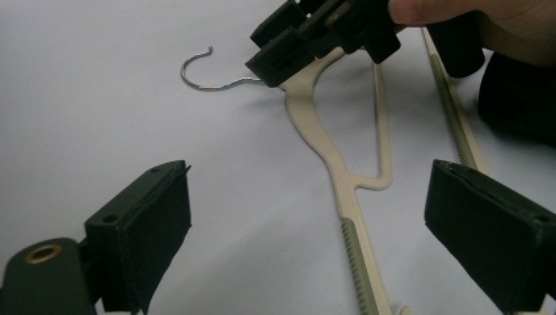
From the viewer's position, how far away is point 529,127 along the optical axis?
17.9 cm

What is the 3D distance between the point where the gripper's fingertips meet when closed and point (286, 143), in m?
0.061

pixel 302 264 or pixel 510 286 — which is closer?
pixel 510 286

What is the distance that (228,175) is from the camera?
0.504 ft

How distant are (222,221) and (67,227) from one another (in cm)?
7.0

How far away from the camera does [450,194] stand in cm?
8.3

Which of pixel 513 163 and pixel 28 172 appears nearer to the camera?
pixel 28 172

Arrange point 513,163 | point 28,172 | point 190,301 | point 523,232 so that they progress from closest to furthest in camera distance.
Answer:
point 523,232 < point 190,301 < point 28,172 < point 513,163

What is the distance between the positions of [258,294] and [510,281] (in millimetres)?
85

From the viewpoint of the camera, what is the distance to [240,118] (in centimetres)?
18.1

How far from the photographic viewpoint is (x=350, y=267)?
0.415 feet

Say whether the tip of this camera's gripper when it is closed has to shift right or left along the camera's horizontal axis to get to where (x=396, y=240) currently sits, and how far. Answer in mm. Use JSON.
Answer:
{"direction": "right", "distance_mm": 47}

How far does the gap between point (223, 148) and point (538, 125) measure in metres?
0.193

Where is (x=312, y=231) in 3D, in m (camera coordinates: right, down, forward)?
(0.017, 0.036, 0.137)

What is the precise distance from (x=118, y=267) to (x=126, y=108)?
0.146 m

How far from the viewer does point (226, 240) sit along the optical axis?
0.131m

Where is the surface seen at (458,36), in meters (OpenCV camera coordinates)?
(0.111, -0.074, 0.173)

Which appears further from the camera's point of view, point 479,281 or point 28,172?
point 28,172

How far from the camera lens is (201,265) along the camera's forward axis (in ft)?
0.403

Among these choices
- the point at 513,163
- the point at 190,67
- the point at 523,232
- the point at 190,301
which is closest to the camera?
the point at 523,232

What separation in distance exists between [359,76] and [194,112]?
0.418 ft

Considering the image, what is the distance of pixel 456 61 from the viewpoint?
7.26 inches

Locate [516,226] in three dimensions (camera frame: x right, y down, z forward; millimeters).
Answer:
(54, 16, 63)

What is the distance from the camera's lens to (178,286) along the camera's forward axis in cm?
11.7

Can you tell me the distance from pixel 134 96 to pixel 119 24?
0.102 metres

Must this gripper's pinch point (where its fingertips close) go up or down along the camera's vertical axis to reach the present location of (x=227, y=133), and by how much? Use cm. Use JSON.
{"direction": "up", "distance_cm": 2.1}

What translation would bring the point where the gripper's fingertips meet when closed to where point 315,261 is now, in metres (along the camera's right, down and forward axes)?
(0.007, 0.041, 0.015)
